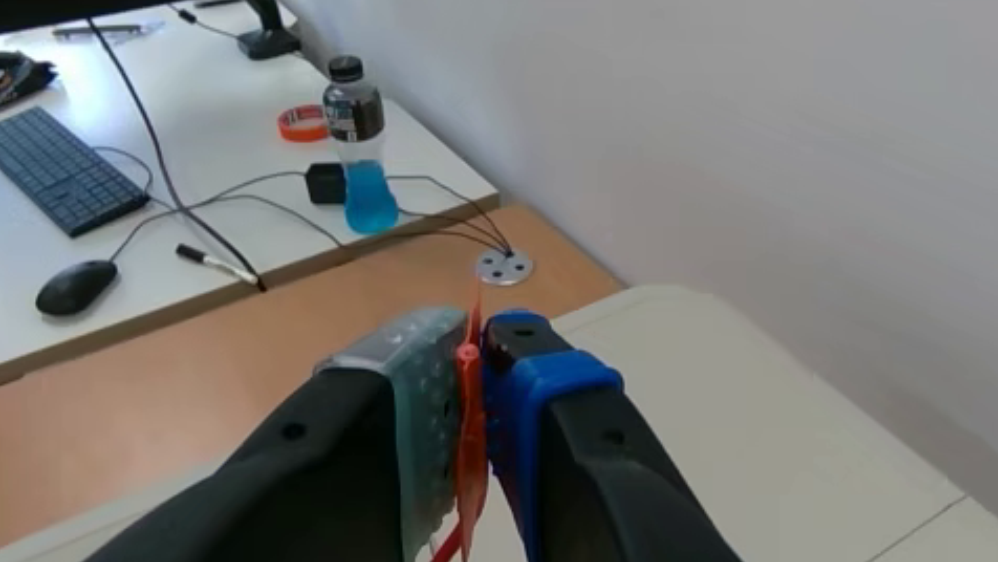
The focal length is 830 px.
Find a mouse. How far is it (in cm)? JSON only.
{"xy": [76, 286], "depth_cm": 95.0}
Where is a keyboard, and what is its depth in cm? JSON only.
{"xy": [80, 191], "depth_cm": 112.6}
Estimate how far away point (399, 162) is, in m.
1.196
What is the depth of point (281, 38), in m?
1.509
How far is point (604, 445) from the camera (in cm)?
9.1
